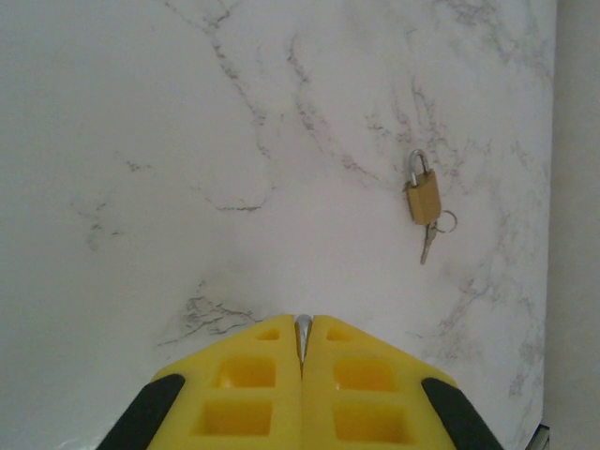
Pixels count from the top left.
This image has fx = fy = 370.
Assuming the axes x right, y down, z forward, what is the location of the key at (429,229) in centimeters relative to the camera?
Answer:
(8.4, 0.4, 23.6)
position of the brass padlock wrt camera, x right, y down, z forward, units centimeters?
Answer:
(7.1, -2.0, 21.0)
